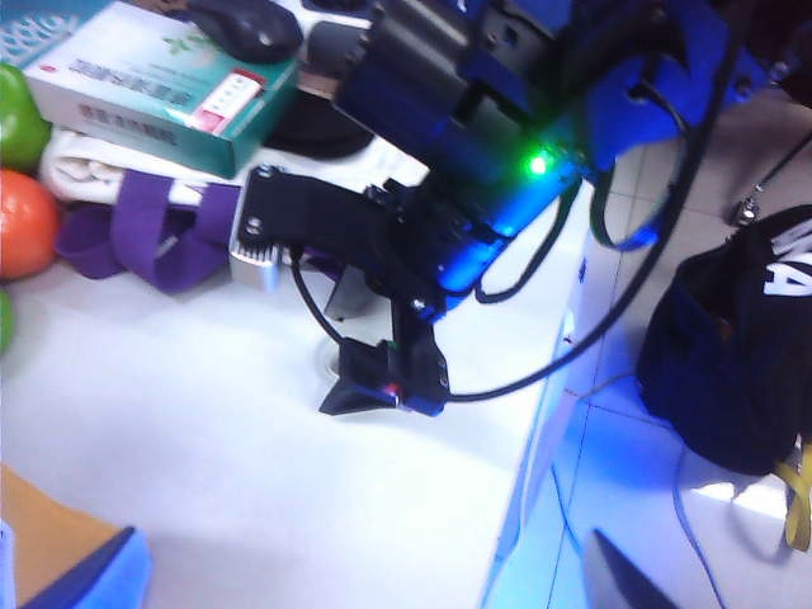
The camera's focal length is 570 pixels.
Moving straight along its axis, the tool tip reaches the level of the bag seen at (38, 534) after 15.5 cm.
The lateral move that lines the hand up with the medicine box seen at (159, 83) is 16.7 cm left.
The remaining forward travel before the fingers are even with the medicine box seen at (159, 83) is 34.7 cm.
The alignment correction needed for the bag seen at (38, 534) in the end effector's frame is 20.5 cm left and 19.1 cm down.
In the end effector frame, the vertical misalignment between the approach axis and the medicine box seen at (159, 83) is 2.2 cm up.
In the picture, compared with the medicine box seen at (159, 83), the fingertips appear lower.
